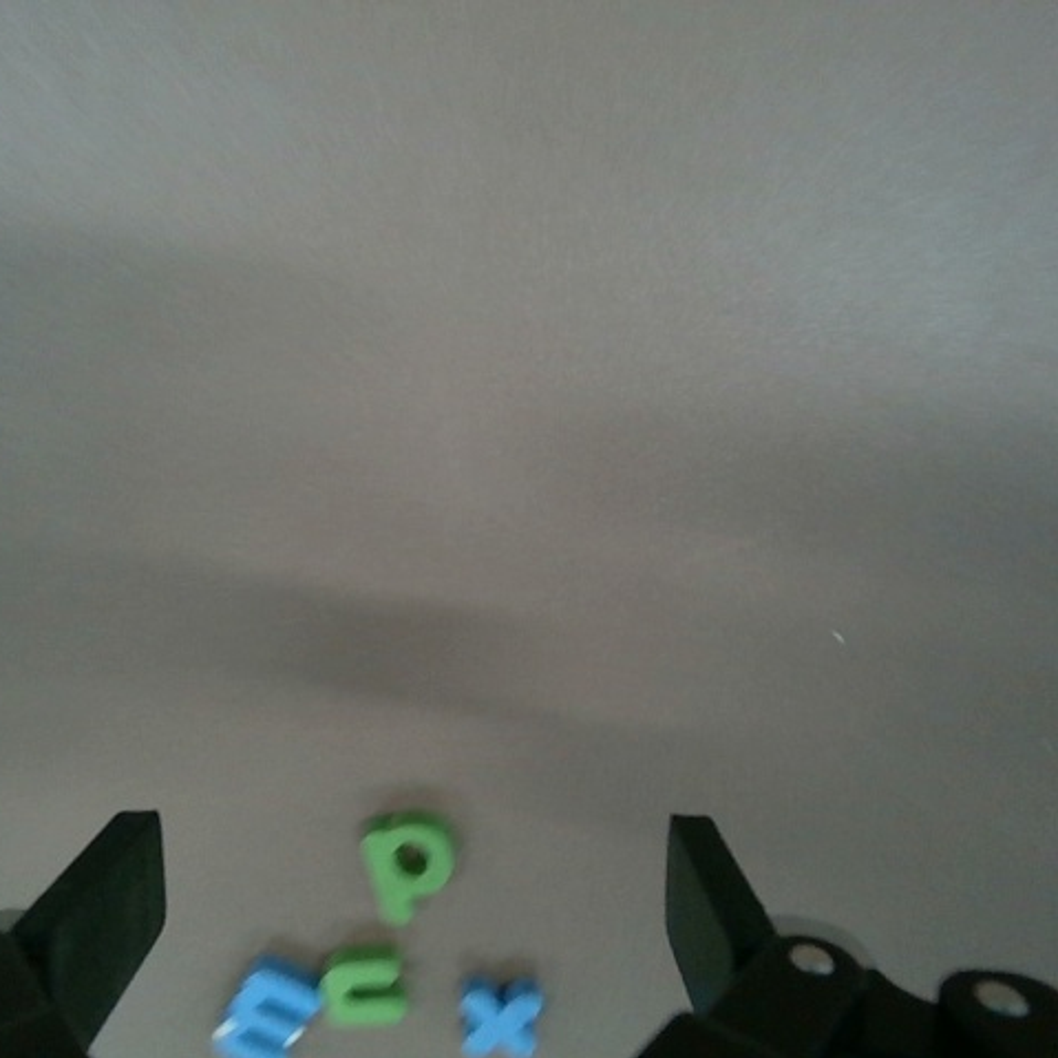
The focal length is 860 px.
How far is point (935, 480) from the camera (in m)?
0.217
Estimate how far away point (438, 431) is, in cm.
21.8
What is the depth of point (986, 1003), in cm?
9.4
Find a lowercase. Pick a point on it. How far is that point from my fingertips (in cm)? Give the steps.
Where the fingertips would meet: pixel (414, 863), depth ≈ 16.4 cm
Lowercase: pixel (385, 950), depth ≈ 26.3 cm
Ahead = object depth - fingertip depth = 26.3 - 16.4 = 9.9 cm
Right of the fingertips ≈ -1.5 cm
Down from the fingertips ≈ 6.4 cm
Distance = √(ahead² + right² + down²) = √(9.9² + (-1.5)² + 6.4²) = 11.9 cm
